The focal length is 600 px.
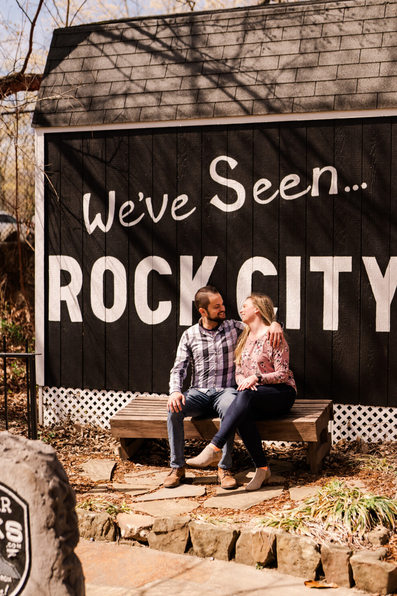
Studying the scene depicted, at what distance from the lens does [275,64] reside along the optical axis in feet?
18.2

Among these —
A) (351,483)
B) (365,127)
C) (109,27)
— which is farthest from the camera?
(109,27)

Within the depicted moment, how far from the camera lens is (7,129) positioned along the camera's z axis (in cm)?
699

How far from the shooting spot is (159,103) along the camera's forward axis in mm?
5802

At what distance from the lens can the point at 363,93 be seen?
5.21m

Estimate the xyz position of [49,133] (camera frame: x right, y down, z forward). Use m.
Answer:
(-1.55, -1.71, 6.25)

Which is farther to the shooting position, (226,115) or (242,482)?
(226,115)

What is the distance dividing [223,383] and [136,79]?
126 inches

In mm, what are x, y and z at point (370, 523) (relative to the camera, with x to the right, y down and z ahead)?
(977, 1277, 3394)

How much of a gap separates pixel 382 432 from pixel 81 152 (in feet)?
13.1

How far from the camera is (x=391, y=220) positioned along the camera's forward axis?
5.22 m

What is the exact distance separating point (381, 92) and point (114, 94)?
8.42 feet

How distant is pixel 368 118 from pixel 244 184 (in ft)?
4.06

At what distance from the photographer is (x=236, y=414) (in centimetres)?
430

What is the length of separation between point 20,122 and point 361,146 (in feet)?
24.3

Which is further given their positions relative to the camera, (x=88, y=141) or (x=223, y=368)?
(x=88, y=141)

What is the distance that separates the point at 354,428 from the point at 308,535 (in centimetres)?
222

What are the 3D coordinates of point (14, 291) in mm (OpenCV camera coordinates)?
(-2923, -103, 9510)

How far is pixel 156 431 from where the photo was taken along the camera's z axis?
4.82m

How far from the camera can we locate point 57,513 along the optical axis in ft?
8.10

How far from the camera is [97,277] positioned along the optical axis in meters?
6.10

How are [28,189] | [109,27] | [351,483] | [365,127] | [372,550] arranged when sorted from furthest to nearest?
[28,189], [109,27], [365,127], [351,483], [372,550]

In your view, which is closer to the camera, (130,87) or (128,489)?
(128,489)
